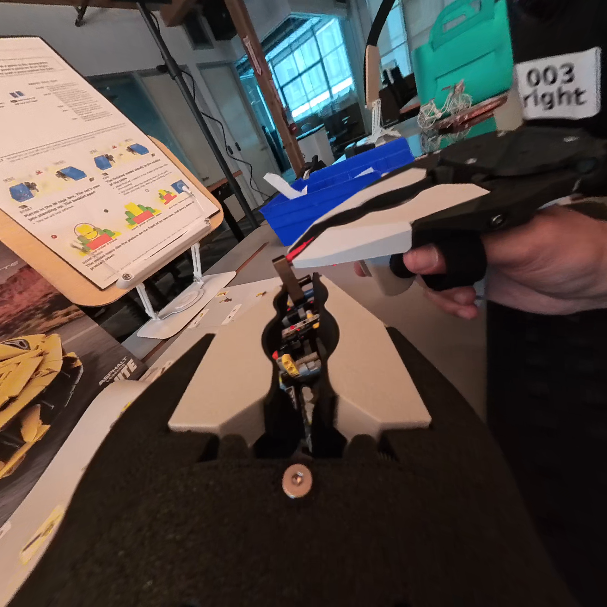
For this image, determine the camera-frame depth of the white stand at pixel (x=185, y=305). Depth: 56.8 cm.
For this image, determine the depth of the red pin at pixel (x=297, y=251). Depth: 14.7 cm.
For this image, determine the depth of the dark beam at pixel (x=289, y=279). Depth: 14.2 cm.
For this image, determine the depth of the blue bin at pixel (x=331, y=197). Depth: 47.9 cm.
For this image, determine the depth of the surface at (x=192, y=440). Depth: 6.0 cm.
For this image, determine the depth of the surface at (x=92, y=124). Depth: 47.1 cm.
